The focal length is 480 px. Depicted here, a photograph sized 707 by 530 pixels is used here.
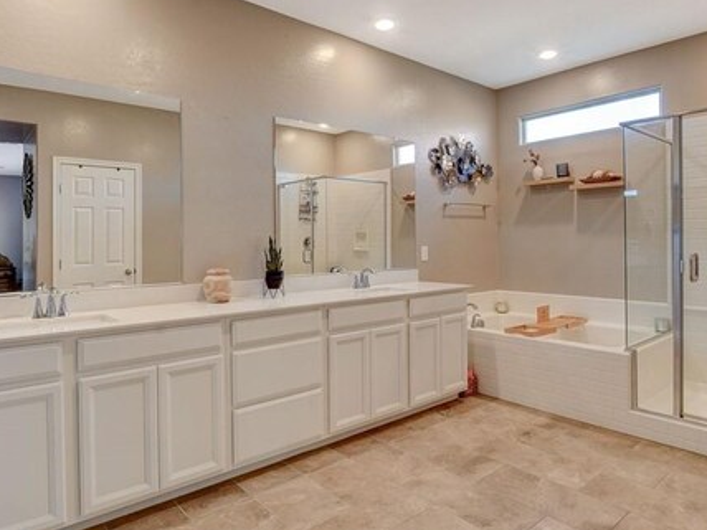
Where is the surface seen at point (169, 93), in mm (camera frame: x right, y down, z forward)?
(-1060, -988, 2706)

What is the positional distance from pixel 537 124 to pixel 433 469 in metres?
3.44

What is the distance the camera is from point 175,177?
8.97 feet

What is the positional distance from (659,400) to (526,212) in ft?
6.80

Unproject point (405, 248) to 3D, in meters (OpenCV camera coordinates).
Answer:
(0.43, -0.14, 4.06)

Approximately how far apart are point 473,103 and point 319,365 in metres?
3.15

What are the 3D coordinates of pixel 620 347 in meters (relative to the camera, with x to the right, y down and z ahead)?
(1.97, 0.60, 3.68)

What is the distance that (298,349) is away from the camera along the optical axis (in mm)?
2674

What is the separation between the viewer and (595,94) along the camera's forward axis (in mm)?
4204

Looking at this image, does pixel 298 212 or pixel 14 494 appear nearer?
pixel 14 494

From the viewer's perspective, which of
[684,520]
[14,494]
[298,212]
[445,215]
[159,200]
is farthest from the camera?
[445,215]

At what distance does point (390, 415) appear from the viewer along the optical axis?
10.5 ft

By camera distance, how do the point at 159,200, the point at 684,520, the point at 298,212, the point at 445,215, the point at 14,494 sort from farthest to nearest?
the point at 445,215
the point at 298,212
the point at 159,200
the point at 684,520
the point at 14,494

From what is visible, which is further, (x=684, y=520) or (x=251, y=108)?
(x=251, y=108)

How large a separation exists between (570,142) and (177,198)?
3469 millimetres

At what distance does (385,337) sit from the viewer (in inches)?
123

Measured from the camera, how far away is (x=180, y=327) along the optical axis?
2225mm

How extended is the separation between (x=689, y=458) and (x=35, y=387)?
3.35 meters

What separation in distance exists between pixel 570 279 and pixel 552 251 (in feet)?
0.98

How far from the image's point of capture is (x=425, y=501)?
2363 millimetres

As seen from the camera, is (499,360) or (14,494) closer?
(14,494)

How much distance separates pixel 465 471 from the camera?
2673mm

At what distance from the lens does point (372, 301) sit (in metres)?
3.04
